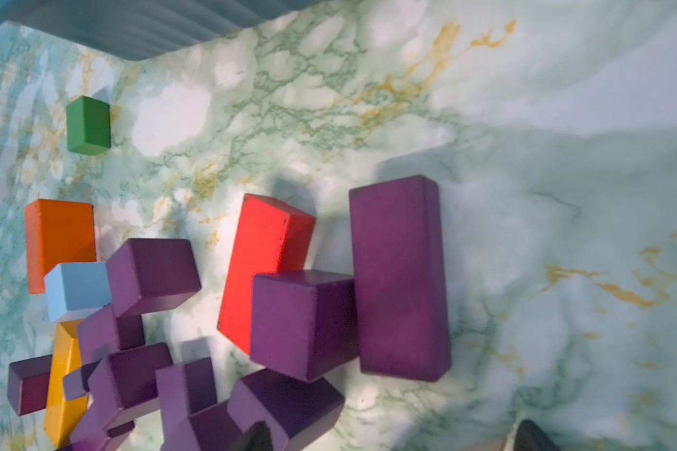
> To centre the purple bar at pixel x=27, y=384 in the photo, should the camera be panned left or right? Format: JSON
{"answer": "left"}
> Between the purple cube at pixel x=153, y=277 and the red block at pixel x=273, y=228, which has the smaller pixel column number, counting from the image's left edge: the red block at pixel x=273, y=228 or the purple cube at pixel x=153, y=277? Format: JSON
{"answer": "the purple cube"}
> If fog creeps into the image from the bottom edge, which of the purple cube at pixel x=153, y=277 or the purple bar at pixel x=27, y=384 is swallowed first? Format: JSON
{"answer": "the purple bar"}
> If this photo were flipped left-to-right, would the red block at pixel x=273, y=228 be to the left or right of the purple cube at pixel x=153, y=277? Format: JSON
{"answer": "left"}
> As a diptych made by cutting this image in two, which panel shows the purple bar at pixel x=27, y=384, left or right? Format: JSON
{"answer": "left"}
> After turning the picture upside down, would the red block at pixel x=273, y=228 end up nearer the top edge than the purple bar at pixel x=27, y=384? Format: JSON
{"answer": "no"}
